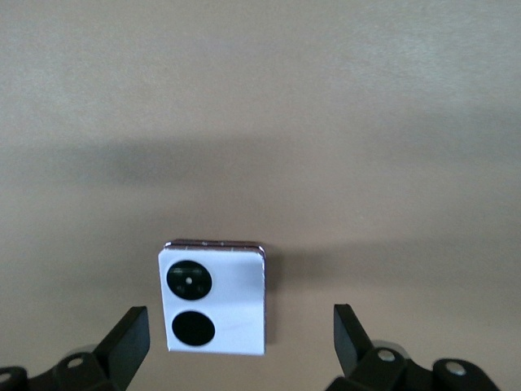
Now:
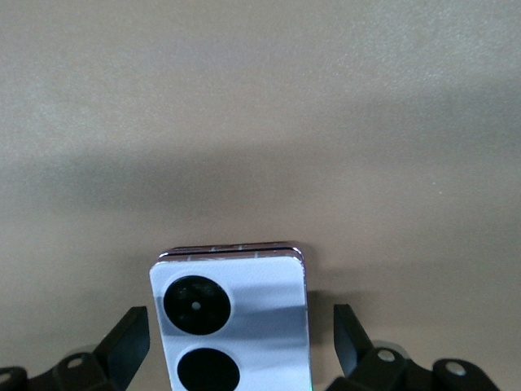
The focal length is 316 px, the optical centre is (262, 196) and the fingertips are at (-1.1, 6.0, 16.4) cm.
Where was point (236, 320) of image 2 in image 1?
[215, 294]
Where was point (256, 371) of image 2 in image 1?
[226, 329]
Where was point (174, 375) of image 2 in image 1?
[169, 328]
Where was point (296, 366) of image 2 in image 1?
[255, 328]
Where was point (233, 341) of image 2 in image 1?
[212, 308]
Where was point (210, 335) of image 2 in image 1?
[197, 301]
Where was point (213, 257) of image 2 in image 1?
[203, 248]
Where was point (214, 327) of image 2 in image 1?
[200, 295]
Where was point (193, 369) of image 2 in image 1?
[183, 325]
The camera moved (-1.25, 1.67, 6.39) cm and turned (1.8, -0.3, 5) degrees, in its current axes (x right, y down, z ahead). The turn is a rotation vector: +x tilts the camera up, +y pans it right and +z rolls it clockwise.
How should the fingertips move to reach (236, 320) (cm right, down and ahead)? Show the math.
Match in image 1: (215, 294)
Lens distortion: small, but the parallax is too slight for a reliable depth
Depth by eye ~ 14.5 cm
Right of the camera = (x - centre x) * depth / focal length = (236 - 262) * 14.5 / 316 = -1.2 cm
Down from the camera = (y - centre y) * depth / focal length = (320 - 196) * 14.5 / 316 = 5.7 cm
From the fingertips = (right, down, depth) - fingertips = (-1.2, 5.7, 14.5) - (-1.1, 6.0, 16.4) = (-0.1, -0.3, -1.9) cm
Between the fingers? yes
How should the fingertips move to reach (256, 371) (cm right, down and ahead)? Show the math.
Match in image 1: (226, 329)
Lens distortion: small
Without the rotation = (226, 329) rotated by (-1.8, 0.3, -5) degrees = (240, 343)
Shift in y = 343 - 371 = -28 px
Pixels from centre = 343 - 196 = 147 px
Depth = (focal length * move down - pixels from centre * move ahead) / shift = (316 * 1.67 - 147 * 6.39) / (-28) = (527.72 - 939.33) / (-28) = -411.61 / (-28) = 14.7 cm
Right of the camera = (x - centre x) * depth / focal length = (256 - 262) * 14.7 / 316 = -0.3 cm
Down from the camera = (y - centre y) * depth / focal length = (371 - 196) * 14.7 / 316 = 8.1 cm
From the fingertips = (right, down, depth) - fingertips = (-0.3, 8.1, 14.7) - (-1.1, 6.0, 16.4) = (0.8, 2.1, -1.7) cm
Between the fingers? no
